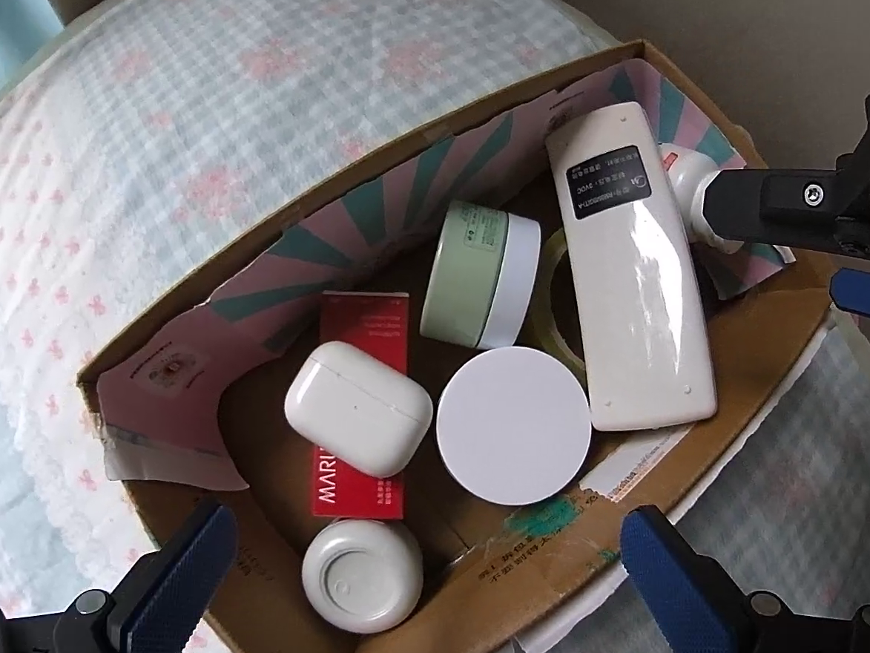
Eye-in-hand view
In photo terms, if a rope tied to the open brown cardboard box located at (586,591) is pulled rightwards, does the open brown cardboard box located at (586,591) move toward the centre or away from the centre?
[a] away from the centre [b] toward the centre
Answer: a
A card covers exactly one half of the image, left or right. Which half must it be if the part of the open brown cardboard box located at (586,591) is hidden?
[a] left [b] right
Answer: b
